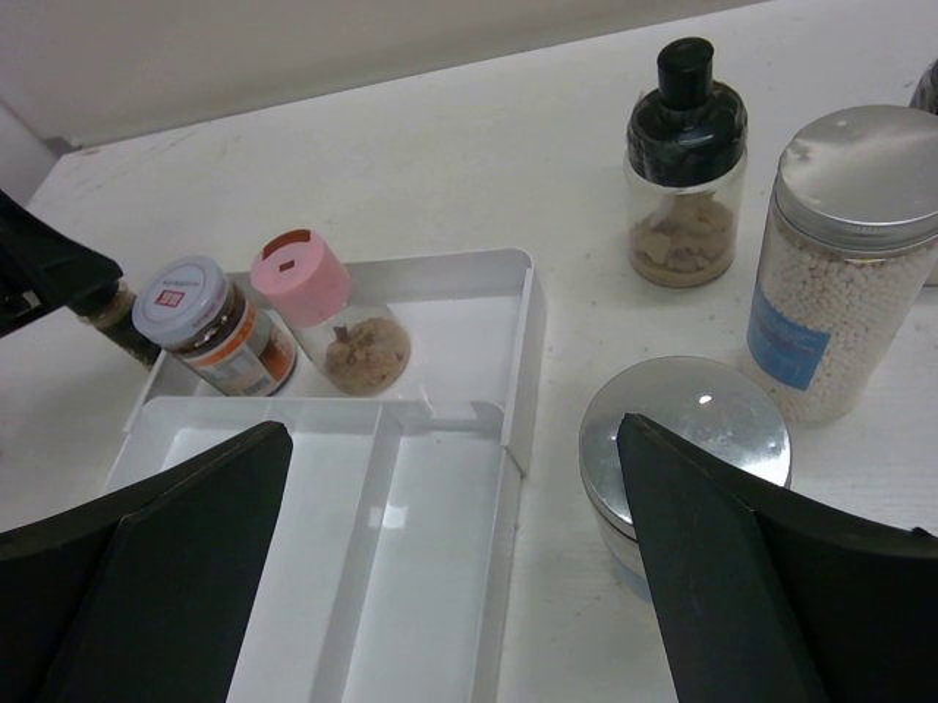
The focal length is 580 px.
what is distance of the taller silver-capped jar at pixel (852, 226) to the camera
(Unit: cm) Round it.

Looks like 18 cm.

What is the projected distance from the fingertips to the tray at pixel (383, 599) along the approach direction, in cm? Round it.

Roughly 2 cm ahead of the tips.

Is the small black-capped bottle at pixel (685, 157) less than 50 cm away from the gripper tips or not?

yes

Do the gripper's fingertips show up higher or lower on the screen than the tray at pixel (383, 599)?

In the photo, the gripper's fingertips appear higher than the tray at pixel (383, 599).

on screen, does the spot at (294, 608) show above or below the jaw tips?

In the camera image, the spot at (294, 608) is below the jaw tips.

